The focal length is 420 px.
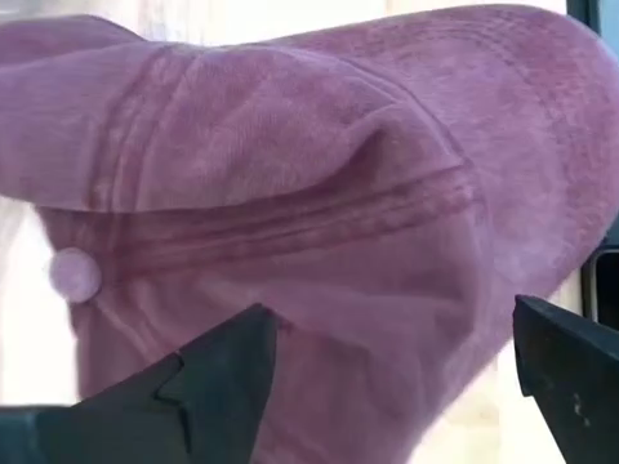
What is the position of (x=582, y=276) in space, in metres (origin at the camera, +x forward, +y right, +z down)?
(0.169, 0.118, 0.019)

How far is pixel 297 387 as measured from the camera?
0.369 ft

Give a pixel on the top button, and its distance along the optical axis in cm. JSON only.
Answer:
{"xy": [70, 273], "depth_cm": 12.9}

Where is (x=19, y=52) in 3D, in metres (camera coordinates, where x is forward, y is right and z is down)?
(0.126, -0.081, -0.051)

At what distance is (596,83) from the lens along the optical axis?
12.1 cm

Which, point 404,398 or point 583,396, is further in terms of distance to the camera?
point 404,398

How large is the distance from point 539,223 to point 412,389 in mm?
64

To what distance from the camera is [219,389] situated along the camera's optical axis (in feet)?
0.24

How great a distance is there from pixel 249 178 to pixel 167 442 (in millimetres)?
68

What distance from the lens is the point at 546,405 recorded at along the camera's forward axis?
85 mm

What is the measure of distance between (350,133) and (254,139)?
0.03 meters

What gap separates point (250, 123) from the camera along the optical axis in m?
0.11

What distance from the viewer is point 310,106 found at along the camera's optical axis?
108 millimetres

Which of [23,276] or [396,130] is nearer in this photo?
[396,130]

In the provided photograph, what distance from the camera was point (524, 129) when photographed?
0.12m

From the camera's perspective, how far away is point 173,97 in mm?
112

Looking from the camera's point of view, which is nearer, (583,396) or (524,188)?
(583,396)
